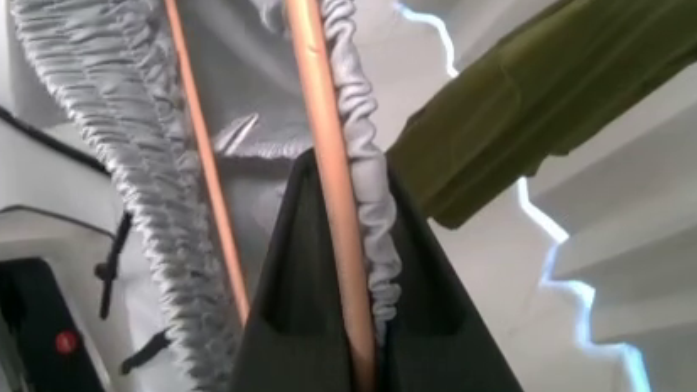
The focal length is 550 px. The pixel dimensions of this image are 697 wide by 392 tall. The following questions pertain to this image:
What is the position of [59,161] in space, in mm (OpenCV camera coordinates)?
(-597, -71, 1066)

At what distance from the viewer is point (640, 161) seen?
1.184 metres

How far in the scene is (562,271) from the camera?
4.571 ft

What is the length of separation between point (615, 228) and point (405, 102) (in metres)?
0.582

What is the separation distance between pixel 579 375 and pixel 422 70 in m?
0.868

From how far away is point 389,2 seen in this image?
1.559m

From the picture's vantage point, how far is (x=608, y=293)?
1.360m

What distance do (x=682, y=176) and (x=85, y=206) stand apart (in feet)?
3.910

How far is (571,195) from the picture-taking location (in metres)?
1.362

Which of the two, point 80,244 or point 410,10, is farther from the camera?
point 410,10

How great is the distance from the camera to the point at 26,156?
41.18 inches

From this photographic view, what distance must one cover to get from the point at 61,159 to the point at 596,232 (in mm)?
1209

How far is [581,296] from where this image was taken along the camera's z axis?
4.663 ft

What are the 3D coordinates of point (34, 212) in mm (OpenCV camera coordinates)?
(-488, 26, 799)

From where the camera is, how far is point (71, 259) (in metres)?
0.778

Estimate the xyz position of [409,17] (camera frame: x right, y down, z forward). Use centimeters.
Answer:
(17.1, -51.2, 156.8)

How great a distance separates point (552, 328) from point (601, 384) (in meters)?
0.175

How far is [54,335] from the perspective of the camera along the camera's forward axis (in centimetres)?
73.8

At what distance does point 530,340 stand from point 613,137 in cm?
50.5
